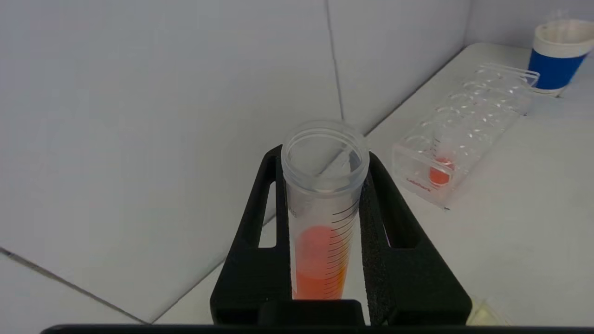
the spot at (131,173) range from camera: 29 cm
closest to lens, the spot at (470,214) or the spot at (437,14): the spot at (470,214)
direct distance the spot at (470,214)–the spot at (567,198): 12 cm
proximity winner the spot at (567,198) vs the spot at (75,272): the spot at (75,272)
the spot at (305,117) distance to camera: 42 cm
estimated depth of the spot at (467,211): 40 cm
